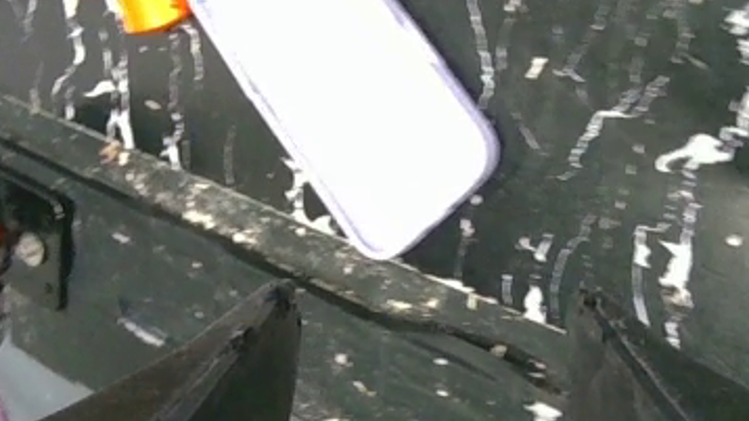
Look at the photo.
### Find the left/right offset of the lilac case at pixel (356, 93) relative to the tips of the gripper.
3.1 cm to the left

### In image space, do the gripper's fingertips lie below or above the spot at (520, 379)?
above

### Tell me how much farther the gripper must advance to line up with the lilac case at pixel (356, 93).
about 15.7 cm

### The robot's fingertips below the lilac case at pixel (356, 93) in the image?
yes

